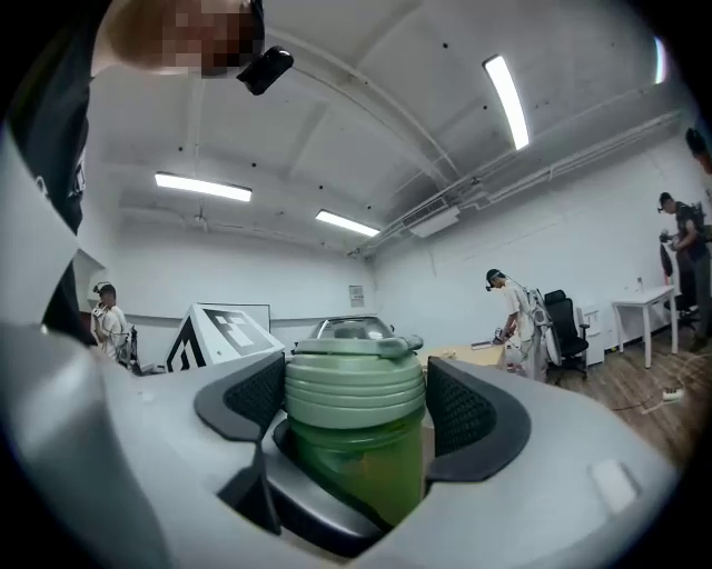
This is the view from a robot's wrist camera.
depth reading for the surface at 280,247 (m) = 3.36
sensor-to-surface at 483,145 distance (m) = 1.88
the surface at 228,249 depth from viewpoint (m) = 2.67
depth to the surface at 383,303 (m) = 4.42
deeper object, the surface at 307,260 vs the surface at 373,251 = surface at 373,251
the surface at 364,192 depth estimate (m) = 2.82
straight-line distance the surface at 280,247 to the surface at 383,303 (m) = 2.90
